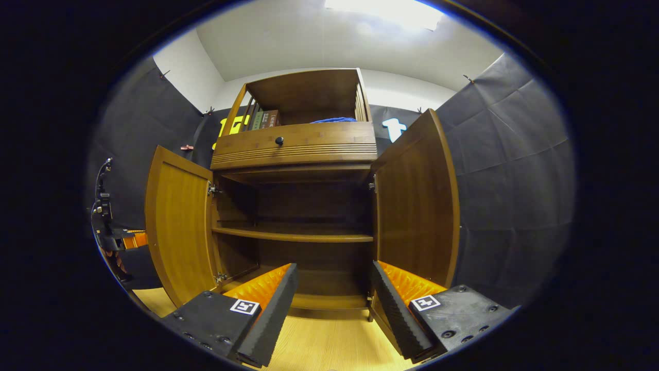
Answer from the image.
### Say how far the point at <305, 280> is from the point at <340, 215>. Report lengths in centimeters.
40.5 centimeters

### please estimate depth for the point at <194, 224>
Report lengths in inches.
14.5 inches

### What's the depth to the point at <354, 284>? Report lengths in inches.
25.1 inches

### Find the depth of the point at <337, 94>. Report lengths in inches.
30.0 inches

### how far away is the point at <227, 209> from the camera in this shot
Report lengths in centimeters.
55.2 centimeters

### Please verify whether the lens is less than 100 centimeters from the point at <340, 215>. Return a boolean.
true

